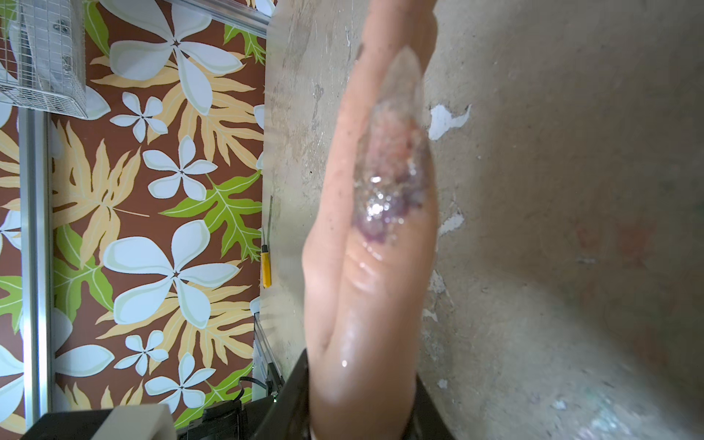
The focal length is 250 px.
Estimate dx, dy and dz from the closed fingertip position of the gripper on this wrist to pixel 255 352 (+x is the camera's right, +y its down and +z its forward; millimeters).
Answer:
(-267, 299, 603)

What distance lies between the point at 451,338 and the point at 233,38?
2.565ft

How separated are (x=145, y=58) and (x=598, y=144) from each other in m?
0.771

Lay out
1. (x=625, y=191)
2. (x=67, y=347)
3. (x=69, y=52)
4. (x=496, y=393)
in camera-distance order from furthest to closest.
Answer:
(x=67, y=347)
(x=69, y=52)
(x=496, y=393)
(x=625, y=191)

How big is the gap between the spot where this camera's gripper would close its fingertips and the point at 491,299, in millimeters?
85

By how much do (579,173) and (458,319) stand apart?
9.3cm

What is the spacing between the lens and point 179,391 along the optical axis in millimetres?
627

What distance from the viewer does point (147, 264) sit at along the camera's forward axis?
0.574 meters

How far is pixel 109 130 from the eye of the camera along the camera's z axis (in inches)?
20.57

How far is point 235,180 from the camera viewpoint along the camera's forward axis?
0.663 metres

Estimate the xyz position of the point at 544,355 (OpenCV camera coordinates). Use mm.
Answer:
(88, 58, 112)

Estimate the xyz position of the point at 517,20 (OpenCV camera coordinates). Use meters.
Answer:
(0.083, -0.092, 0.122)

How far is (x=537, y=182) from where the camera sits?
4.52 inches

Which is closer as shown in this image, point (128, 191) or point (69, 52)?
point (69, 52)

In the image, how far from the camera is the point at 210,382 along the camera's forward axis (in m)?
0.664

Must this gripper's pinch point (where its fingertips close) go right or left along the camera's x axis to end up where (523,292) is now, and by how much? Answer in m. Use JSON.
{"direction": "right", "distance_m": 0.084}

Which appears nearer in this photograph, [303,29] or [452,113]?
[452,113]

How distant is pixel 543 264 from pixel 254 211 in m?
0.685

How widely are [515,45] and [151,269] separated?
2.420 feet

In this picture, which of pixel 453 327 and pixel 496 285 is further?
pixel 453 327

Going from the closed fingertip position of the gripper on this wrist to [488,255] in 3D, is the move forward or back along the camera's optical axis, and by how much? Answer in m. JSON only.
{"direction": "forward", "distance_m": 0.039}

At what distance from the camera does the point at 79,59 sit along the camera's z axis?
1.372 feet

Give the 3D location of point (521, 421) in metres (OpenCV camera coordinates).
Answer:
(0.084, 0.092, 0.120)

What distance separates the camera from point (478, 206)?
13.9 cm

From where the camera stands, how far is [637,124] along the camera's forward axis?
0.290 feet

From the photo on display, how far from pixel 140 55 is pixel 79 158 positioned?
242 mm

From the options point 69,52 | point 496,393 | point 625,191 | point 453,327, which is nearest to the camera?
point 625,191
